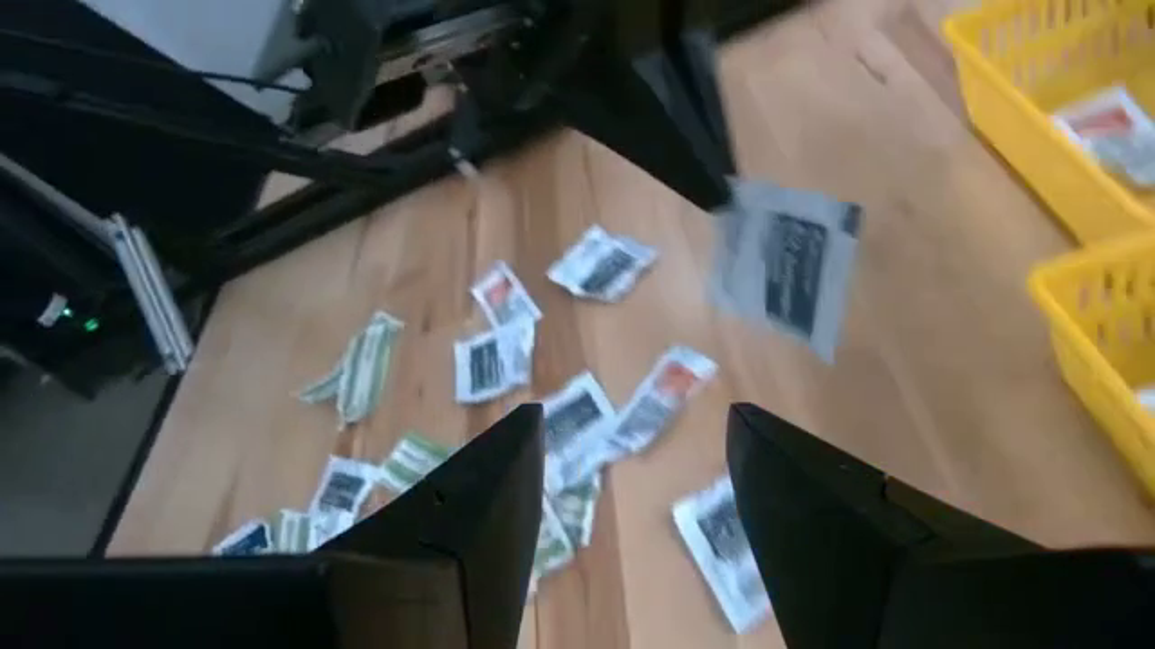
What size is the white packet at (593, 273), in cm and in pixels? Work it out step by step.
Physical span ≈ 4.9 cm
Endpoints: (577, 294), (624, 237)
Span in pixels = sqrt((624 - 577)^2 + (294 - 237)^2) = 74 px
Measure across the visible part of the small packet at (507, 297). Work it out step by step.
Physical span ≈ 3.1 cm
Endpoints: (485, 313), (522, 287)
Span in pixels = sqrt((522 - 485)^2 + (313 - 287)^2) = 45 px
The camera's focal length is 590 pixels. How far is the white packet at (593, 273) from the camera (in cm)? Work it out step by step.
Depth = focal length * physical span / span in pixels = 590 * 4.9 / 74 = 39.1 cm
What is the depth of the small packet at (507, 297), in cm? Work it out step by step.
Depth = focal length * physical span / span in pixels = 590 * 3.1 / 45 = 40.6 cm
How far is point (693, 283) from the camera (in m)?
0.33
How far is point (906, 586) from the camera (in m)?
0.06
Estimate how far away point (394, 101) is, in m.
0.17
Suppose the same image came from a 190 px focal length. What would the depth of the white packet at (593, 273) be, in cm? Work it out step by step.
Depth = focal length * physical span / span in pixels = 190 * 4.9 / 74 = 12.6 cm
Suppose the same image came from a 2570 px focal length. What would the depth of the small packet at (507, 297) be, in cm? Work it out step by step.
Depth = focal length * physical span / span in pixels = 2570 * 3.1 / 45 = 177.0 cm
